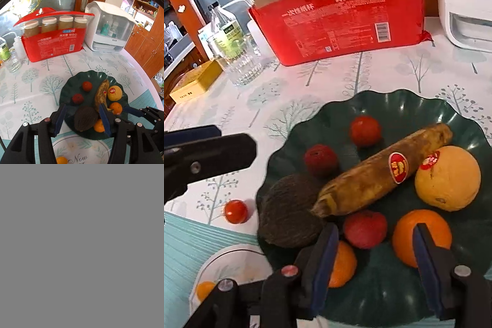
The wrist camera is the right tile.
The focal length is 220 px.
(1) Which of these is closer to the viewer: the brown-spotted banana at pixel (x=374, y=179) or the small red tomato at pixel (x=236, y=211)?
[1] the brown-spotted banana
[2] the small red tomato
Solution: [1]
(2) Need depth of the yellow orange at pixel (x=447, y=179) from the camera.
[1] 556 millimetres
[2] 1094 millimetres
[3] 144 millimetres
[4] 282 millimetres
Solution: [3]
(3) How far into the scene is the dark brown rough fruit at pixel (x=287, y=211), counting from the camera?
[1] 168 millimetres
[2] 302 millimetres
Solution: [1]
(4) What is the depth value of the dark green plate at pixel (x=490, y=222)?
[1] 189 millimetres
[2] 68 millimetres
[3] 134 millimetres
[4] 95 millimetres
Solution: [3]
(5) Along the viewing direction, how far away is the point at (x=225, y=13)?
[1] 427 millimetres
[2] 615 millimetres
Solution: [1]
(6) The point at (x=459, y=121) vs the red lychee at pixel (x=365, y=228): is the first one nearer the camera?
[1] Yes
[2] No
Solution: [2]
